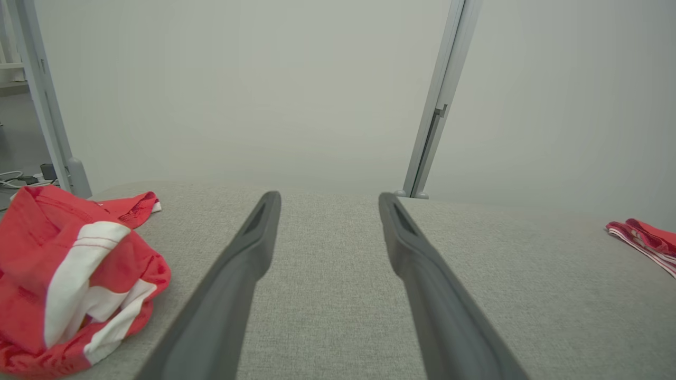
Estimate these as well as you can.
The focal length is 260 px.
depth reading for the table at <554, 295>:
27.6 cm.
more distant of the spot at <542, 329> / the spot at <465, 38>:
The spot at <465, 38>.
